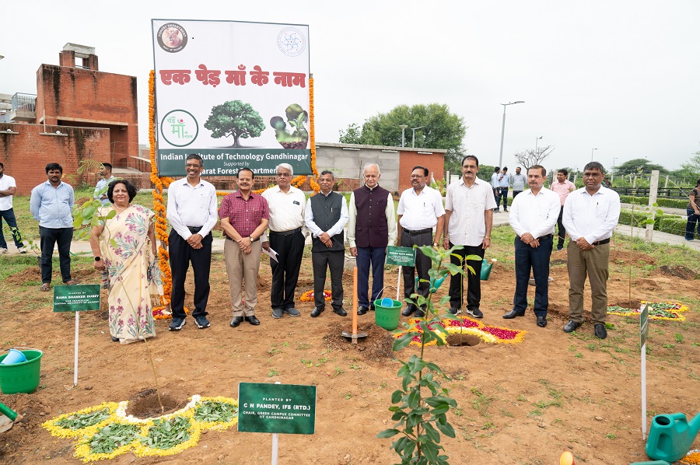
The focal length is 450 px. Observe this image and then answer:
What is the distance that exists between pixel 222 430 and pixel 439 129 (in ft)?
153

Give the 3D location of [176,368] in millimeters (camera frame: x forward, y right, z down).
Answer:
(4164, -1615, 1267)

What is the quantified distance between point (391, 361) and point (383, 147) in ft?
61.1

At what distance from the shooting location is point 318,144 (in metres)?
19.3

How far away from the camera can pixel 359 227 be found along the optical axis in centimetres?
556

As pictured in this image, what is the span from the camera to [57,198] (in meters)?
6.54

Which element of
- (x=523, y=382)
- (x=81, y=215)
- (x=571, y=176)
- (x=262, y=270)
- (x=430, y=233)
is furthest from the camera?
(x=571, y=176)

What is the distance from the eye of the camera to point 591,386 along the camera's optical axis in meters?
3.81

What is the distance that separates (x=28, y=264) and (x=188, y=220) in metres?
5.08

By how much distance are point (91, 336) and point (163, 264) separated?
130 centimetres

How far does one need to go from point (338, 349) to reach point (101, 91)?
25.1m

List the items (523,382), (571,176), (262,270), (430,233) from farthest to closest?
(571,176), (262,270), (430,233), (523,382)

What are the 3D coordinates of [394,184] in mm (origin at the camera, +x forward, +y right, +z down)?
(22609, 2266, -2424)

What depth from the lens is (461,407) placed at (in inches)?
135

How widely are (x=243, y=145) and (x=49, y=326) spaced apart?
10.8ft

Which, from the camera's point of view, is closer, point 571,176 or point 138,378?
point 138,378

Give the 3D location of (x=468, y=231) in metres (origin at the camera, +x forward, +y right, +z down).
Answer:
(5.43, 1.44, -0.01)

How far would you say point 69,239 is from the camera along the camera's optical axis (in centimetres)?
677

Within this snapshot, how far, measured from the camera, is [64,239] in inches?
265

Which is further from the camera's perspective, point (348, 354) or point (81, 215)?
point (348, 354)

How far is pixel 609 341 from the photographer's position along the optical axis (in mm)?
4828

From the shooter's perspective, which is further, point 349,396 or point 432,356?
point 432,356

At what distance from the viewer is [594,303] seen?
16.5 feet
